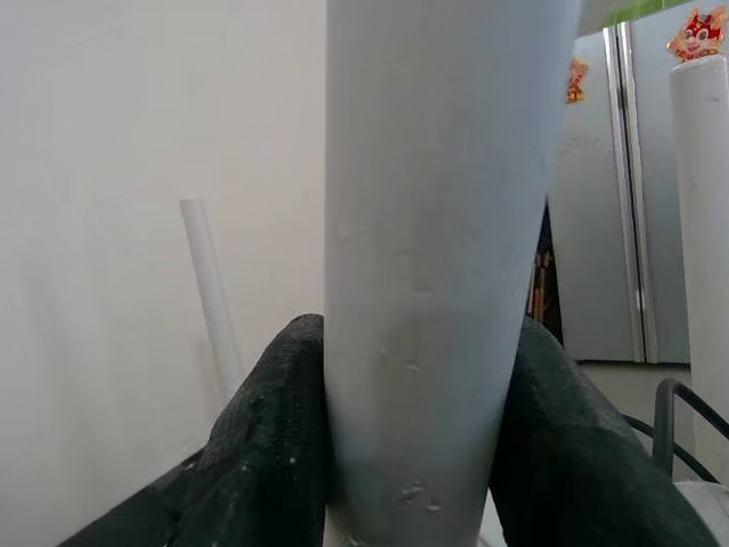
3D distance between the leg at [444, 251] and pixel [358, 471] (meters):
0.04
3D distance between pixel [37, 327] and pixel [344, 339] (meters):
0.60
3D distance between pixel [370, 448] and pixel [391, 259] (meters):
0.03
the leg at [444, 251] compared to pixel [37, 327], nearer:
leg at [444, 251]
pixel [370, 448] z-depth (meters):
0.07
